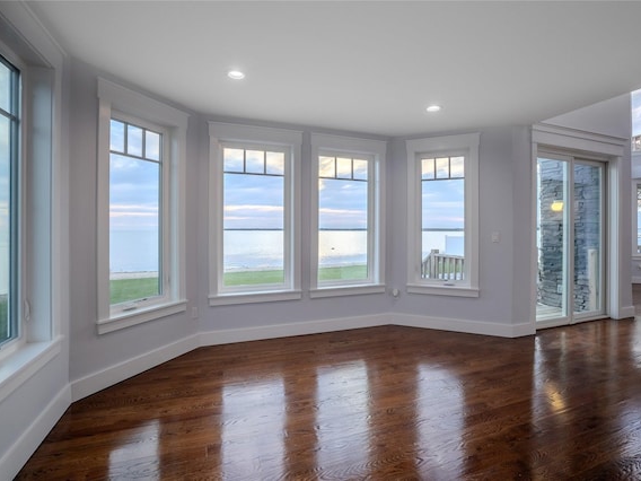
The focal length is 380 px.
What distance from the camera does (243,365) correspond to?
3.44 m

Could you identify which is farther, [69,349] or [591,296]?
[591,296]

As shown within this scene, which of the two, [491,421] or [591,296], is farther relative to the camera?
[591,296]

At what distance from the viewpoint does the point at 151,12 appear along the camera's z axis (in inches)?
82.3

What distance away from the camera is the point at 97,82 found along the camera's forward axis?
2.80m

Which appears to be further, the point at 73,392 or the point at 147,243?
the point at 147,243

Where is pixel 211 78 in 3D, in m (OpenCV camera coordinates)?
(-0.86, -1.29, 2.99)

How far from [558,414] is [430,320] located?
2.31m

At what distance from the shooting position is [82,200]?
2740mm

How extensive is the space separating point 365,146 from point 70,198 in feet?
10.7

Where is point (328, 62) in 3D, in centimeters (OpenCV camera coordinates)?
(6, -127, 269)

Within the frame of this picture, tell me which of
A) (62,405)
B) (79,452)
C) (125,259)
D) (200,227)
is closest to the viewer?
(79,452)

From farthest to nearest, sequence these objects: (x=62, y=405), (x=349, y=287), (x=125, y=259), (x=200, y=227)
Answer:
(x=349, y=287)
(x=200, y=227)
(x=125, y=259)
(x=62, y=405)

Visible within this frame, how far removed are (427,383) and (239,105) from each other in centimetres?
301

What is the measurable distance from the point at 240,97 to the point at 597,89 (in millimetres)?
3069

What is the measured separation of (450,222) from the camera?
4.74 m

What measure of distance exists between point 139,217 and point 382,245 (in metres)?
2.87

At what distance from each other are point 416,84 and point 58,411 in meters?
3.50

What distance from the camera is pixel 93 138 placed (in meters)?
2.81

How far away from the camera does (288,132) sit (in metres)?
4.30

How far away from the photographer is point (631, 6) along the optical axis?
6.62 ft

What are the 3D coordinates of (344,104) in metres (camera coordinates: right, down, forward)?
(0.23, -1.31, 3.62)

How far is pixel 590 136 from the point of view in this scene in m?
4.88
